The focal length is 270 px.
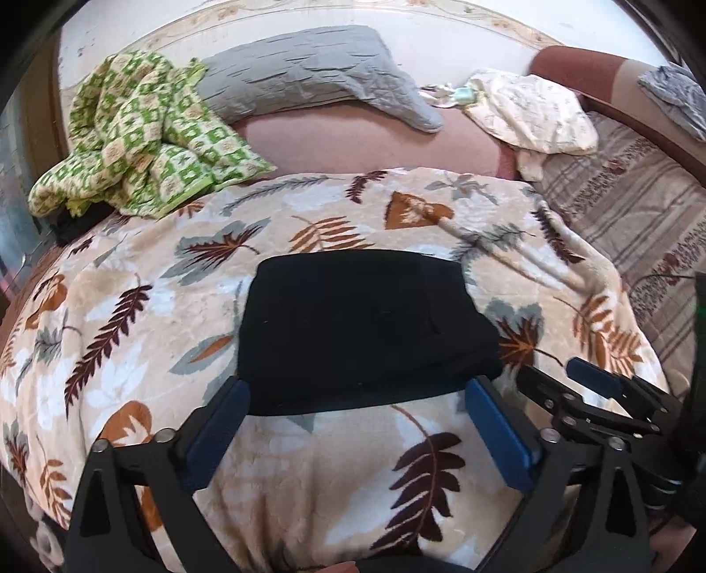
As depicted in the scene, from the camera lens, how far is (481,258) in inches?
13.28

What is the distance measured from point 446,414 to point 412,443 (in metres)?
0.035

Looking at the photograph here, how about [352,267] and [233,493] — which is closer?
[233,493]

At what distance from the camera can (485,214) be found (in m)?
0.429

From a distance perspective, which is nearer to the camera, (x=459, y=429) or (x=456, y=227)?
(x=459, y=429)

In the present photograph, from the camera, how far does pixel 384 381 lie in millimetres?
204

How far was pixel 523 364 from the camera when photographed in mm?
209

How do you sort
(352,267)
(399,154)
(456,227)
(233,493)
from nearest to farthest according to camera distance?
1. (233,493)
2. (352,267)
3. (456,227)
4. (399,154)

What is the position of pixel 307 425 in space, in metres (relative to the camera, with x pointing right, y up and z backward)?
(-0.036, -0.091, -0.187)

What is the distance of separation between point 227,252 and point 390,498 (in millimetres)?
341

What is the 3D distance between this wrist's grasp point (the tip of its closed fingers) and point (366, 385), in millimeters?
77

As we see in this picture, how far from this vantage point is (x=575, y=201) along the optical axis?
0.469m

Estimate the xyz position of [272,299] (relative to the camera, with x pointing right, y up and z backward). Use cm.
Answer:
(-8.1, 0.4, -26.0)

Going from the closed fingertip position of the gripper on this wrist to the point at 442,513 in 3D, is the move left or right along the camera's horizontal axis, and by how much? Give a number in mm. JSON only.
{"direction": "right", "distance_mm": 57}

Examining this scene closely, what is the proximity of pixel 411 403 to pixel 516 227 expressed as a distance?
35.1cm

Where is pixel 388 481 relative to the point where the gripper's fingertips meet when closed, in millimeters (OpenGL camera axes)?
(22, -84, -24)

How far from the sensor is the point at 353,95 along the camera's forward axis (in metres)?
0.463

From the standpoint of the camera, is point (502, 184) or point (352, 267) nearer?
point (352, 267)

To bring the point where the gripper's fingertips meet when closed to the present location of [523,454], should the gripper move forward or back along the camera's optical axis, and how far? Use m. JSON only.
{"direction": "back", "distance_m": 0.070}

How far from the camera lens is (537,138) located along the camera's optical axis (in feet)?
1.525

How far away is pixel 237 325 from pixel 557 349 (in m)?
0.317

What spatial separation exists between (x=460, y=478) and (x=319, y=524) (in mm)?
99

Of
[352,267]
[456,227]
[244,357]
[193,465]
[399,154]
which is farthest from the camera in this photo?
[399,154]

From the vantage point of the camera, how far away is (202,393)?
0.205m

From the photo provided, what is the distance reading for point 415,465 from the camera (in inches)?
6.38

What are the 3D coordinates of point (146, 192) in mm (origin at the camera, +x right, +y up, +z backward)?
(-466, 245, -440)

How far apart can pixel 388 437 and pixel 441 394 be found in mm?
54
